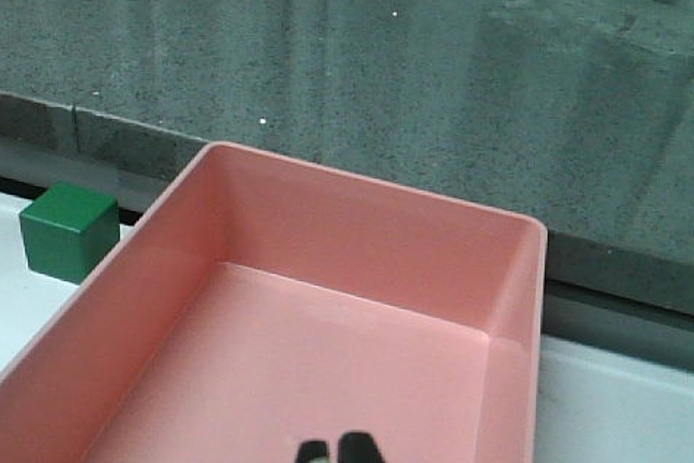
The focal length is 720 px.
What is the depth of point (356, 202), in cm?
50.0
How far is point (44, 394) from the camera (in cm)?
35.5
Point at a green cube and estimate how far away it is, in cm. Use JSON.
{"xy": [69, 227], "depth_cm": 50.0}
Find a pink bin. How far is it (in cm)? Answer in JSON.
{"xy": [290, 301], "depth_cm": 53.4}
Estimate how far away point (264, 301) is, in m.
0.529
